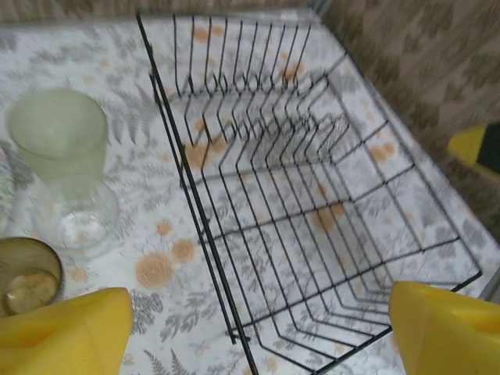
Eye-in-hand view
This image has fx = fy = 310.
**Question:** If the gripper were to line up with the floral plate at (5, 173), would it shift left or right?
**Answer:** left

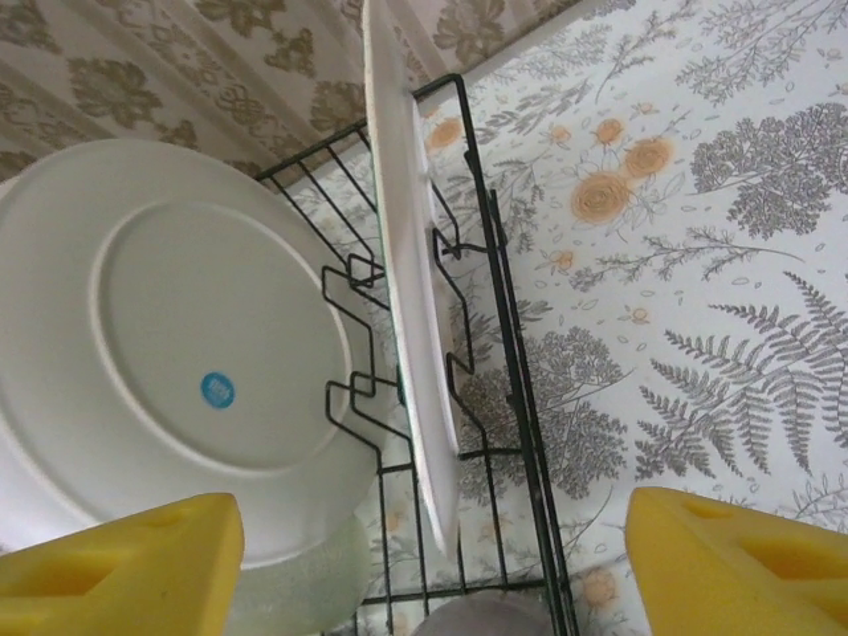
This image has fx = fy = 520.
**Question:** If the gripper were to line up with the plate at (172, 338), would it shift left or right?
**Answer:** left

